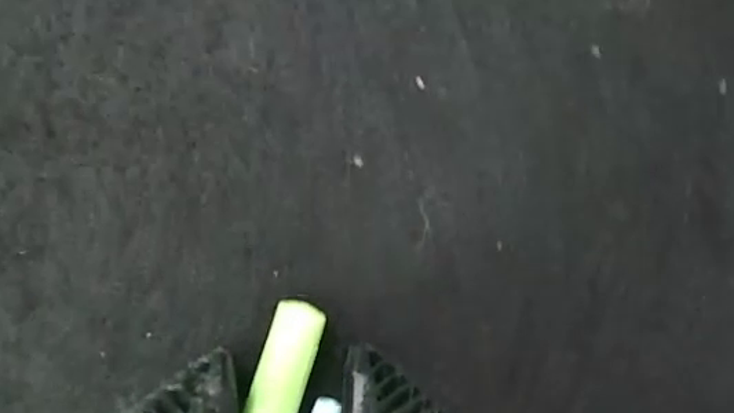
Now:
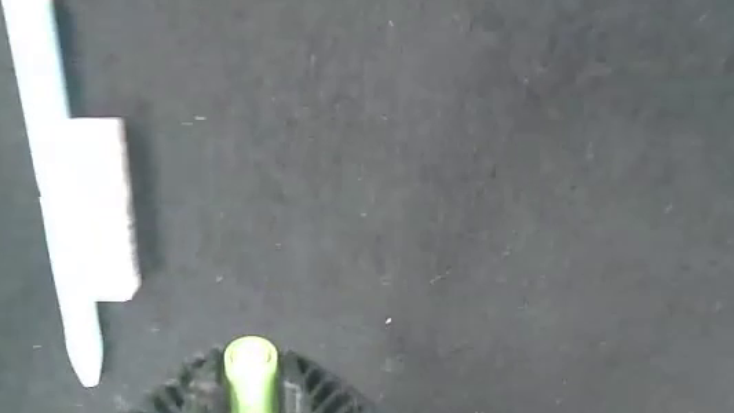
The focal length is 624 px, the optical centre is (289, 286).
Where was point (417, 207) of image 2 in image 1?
out of view
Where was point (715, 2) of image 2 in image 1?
out of view
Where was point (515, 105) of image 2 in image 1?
out of view
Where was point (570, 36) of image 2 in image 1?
out of view
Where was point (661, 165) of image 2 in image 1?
out of view
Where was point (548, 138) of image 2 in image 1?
out of view
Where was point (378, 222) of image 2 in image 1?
out of view
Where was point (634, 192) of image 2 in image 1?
out of view
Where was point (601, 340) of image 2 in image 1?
out of view
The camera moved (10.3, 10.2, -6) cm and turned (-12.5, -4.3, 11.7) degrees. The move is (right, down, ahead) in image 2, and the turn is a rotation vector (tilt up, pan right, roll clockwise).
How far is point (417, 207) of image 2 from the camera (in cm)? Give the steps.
In image 1: out of view, so can't triangulate
Depth ≈ 21.7 cm
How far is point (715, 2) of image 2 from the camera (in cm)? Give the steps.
In image 1: out of view, so can't triangulate
Depth ≈ 18.9 cm
